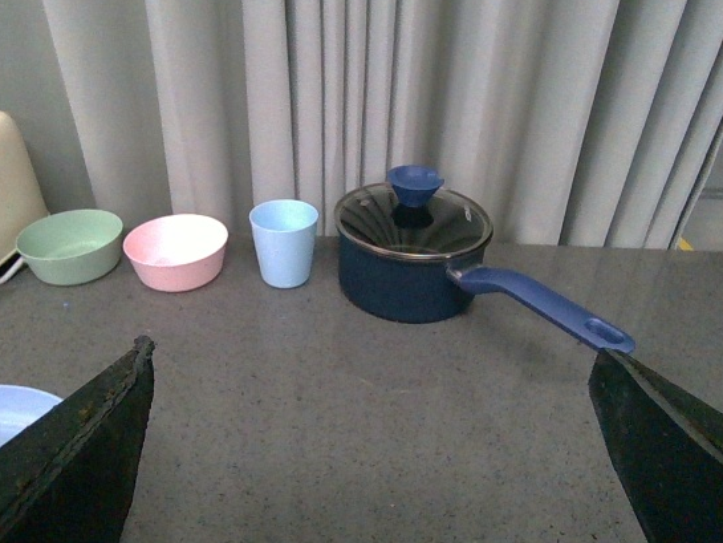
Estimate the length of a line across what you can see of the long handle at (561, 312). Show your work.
Physical span ~ 17.6 cm
Opposite edges: (450, 263), (634, 345)
Apparent span = sqrt((634 - 450)**2 + (345 - 263)**2) = 201 px
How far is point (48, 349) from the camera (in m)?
0.510
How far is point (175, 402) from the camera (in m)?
0.451
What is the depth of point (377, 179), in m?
0.657
